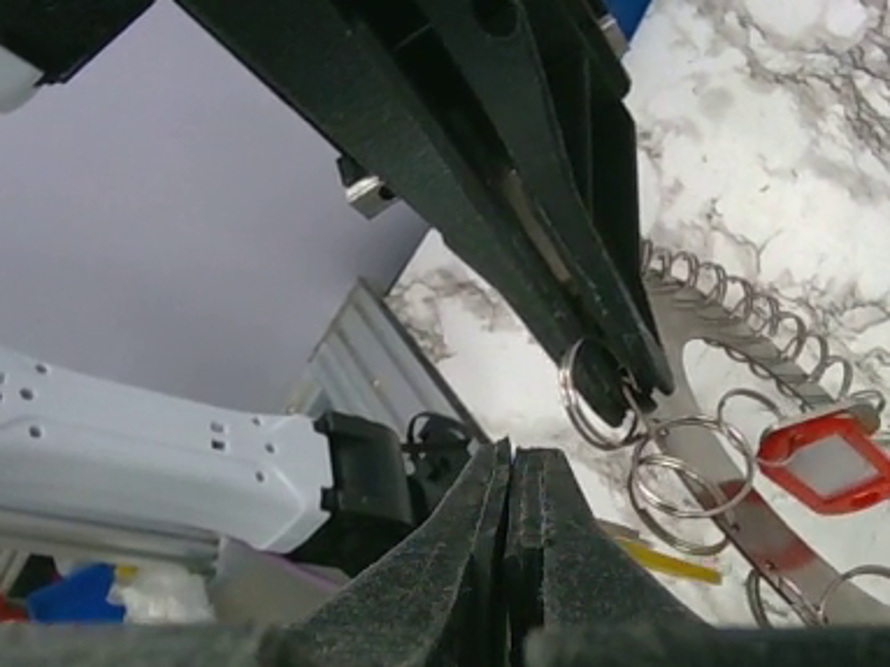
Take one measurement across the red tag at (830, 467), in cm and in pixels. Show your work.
Physical size ≈ 2.1 cm
Edges: (815, 416), (843, 512)
Apparent size = sqrt((843 - 815)^2 + (512 - 416)^2) = 100 px
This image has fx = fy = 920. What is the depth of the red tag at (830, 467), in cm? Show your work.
Distance = focal length * physical size / apparent size = 920 * 2.1 / 100 = 19.3 cm
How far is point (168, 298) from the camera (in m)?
0.735
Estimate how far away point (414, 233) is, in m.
0.820
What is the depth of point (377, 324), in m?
0.778
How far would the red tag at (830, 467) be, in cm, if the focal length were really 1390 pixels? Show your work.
Distance = focal length * physical size / apparent size = 1390 * 2.1 / 100 = 29.2 cm
